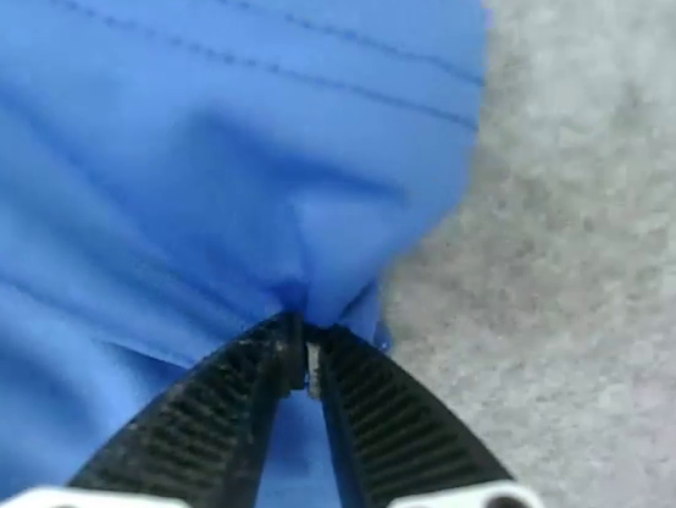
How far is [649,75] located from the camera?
8.7 centimetres

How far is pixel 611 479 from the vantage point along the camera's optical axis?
14.7 cm

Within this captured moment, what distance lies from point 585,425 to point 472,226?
0.216 feet

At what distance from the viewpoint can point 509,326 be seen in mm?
119

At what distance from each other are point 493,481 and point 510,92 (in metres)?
0.06

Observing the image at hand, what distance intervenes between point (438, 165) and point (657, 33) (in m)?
0.04

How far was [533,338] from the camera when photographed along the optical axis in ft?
0.40

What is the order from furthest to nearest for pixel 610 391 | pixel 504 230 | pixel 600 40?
pixel 610 391, pixel 504 230, pixel 600 40

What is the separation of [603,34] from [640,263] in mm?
46

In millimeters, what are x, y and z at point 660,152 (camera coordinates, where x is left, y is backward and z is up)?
(-54, -94, 17)

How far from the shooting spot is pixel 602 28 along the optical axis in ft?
0.27

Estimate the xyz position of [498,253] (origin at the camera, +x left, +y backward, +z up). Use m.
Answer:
(-0.031, -0.108, 0.000)

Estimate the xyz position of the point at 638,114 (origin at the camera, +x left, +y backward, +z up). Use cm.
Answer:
(-4.9, -9.1, 2.3)

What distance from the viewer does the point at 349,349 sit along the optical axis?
4.51 inches

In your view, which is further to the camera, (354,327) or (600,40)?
(354,327)

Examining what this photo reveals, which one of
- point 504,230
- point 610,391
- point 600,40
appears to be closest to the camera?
point 600,40

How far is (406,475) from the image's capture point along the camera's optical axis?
0.09 meters

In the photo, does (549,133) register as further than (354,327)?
No

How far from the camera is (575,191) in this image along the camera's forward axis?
0.10m

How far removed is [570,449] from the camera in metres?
0.14

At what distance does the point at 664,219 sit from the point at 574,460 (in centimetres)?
7.3

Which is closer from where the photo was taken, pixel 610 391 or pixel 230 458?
pixel 230 458

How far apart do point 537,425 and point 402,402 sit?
0.180 feet
